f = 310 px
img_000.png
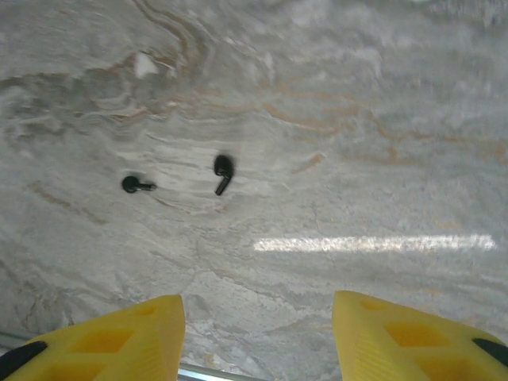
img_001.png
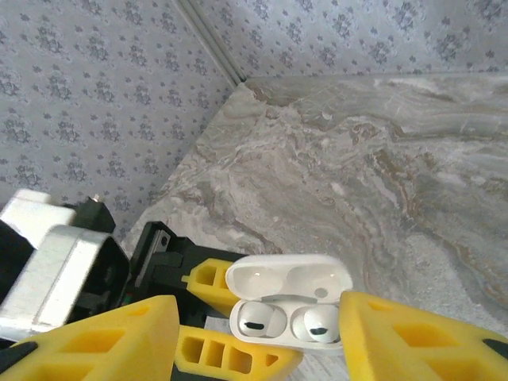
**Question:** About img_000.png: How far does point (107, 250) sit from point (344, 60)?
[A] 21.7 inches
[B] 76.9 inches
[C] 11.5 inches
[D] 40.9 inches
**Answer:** C

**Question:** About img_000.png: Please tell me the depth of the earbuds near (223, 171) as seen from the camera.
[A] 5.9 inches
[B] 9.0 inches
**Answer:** B

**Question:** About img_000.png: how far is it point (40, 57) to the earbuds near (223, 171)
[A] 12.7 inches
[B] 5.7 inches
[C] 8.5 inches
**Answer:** C

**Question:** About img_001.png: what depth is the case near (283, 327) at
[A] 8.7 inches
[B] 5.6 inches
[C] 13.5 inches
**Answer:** B

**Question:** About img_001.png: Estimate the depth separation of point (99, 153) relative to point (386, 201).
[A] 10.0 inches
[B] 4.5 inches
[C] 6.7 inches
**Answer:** A

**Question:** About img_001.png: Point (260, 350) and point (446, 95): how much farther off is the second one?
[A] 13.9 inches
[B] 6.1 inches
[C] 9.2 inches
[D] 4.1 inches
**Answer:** A

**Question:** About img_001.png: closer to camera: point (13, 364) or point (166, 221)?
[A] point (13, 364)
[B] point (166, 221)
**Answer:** A

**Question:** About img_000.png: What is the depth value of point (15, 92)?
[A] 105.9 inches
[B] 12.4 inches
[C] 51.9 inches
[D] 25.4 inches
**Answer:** B

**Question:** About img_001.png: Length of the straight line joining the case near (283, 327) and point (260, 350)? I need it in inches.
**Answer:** 0.6 inches

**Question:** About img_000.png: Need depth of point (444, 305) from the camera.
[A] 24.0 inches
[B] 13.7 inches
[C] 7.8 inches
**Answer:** C

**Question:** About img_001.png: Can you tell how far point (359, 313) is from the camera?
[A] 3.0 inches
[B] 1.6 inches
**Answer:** A

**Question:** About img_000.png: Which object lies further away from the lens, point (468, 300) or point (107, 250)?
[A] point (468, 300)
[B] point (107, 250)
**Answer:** B

